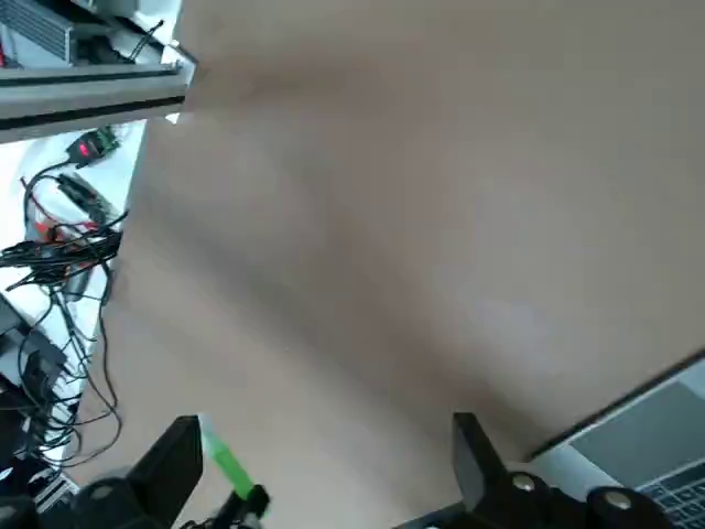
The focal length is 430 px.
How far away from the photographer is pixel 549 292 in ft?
1.36

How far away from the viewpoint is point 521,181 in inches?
15.03

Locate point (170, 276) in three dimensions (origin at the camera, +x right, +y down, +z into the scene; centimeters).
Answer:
(-26.7, 1.4, 61.8)

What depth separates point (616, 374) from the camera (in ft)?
1.40

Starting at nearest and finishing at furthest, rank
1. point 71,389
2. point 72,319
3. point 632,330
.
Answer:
point 632,330 → point 72,319 → point 71,389

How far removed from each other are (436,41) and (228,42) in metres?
0.21

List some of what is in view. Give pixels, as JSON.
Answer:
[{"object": "green pen", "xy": [228, 466]}]

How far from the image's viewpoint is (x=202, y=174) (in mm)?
516

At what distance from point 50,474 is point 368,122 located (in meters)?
1.26

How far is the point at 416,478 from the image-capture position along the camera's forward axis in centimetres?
60.3

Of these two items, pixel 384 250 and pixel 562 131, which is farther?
pixel 384 250

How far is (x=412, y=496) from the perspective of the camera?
0.62m

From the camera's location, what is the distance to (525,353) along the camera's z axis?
0.45 metres

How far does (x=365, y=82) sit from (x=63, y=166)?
48.1 cm

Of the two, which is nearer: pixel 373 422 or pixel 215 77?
pixel 215 77

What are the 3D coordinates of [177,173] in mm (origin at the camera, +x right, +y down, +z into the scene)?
(-220, -116, 531)

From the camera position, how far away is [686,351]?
39.0 cm

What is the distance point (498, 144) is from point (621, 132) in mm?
94
